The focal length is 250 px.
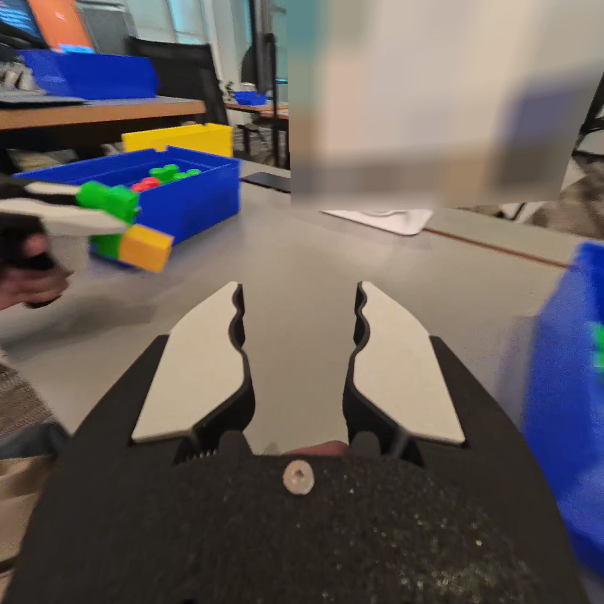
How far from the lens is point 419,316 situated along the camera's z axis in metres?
0.331

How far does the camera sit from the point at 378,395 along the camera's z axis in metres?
0.069

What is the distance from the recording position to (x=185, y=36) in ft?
15.040

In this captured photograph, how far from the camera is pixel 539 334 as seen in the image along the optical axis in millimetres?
292

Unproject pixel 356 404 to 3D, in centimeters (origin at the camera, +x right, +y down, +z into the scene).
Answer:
(1.5, 2.9, 7.1)

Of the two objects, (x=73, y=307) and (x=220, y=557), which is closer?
(x=220, y=557)

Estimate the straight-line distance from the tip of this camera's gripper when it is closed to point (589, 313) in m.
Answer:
0.224

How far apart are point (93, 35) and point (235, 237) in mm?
1760

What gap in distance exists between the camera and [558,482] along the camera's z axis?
0.140 meters

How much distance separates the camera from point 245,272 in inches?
15.45

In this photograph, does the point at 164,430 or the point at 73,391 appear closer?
the point at 164,430

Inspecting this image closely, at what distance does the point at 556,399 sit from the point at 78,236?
401 mm

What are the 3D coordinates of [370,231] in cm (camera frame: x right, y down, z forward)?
(13.8, -14.2, 51.3)

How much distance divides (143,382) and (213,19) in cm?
708.8

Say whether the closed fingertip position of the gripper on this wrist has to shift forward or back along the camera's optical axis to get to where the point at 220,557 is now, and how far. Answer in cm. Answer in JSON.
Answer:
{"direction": "back", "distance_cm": 10.4}

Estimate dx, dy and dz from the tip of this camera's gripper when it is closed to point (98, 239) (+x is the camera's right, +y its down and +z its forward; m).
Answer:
(-0.195, -0.050, 0.100)

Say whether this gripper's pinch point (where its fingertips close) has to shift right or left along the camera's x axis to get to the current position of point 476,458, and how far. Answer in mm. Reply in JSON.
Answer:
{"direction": "right", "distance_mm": 39}

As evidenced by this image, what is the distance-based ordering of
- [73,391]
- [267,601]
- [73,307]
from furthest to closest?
1. [73,307]
2. [73,391]
3. [267,601]

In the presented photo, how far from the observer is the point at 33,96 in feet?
1.933

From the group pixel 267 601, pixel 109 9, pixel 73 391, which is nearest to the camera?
pixel 267 601

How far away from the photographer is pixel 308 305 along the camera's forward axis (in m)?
0.340

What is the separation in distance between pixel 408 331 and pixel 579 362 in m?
0.168

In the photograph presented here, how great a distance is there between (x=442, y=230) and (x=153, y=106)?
2.825 ft

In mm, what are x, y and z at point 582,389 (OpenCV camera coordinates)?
(167, 52, 151)

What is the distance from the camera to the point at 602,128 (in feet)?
12.655

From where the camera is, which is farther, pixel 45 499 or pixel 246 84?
pixel 246 84

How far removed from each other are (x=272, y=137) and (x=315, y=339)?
4.063ft
